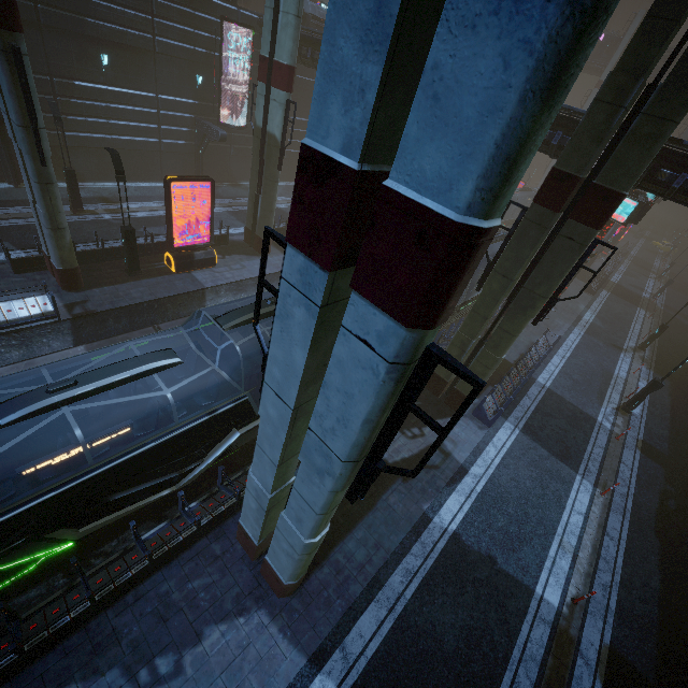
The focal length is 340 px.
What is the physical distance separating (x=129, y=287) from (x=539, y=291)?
1805cm

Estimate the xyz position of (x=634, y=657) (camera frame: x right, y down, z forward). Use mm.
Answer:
(8605, 9273, 10180)

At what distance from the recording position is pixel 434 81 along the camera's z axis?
8.43 feet

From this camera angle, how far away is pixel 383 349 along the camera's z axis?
149 inches

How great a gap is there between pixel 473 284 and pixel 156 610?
21781mm

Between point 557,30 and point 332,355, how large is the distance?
11.1 feet

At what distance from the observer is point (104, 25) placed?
20.3m

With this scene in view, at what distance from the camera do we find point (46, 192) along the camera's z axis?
12930 mm

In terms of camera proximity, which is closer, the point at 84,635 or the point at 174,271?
the point at 84,635

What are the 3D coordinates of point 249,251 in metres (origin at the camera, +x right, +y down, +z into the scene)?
(-6.25, -6.18, 22.88)

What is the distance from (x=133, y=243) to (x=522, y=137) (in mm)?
18555

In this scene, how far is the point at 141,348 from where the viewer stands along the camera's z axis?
50.3 feet

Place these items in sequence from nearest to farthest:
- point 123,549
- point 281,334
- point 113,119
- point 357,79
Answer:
point 357,79, point 281,334, point 123,549, point 113,119

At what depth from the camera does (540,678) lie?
9.20 metres

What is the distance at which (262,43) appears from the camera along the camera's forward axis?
17016 millimetres

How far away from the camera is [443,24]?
2.42m

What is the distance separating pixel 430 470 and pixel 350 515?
152 inches

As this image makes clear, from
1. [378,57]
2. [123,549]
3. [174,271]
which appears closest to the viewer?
[378,57]

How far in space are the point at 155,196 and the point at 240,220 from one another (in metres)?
6.34

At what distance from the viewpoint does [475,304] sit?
45.4 ft

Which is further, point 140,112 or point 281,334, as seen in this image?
point 140,112

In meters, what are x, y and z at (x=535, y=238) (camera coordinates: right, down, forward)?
(6.49, -3.58, 11.64)

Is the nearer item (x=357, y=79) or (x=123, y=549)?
(x=357, y=79)
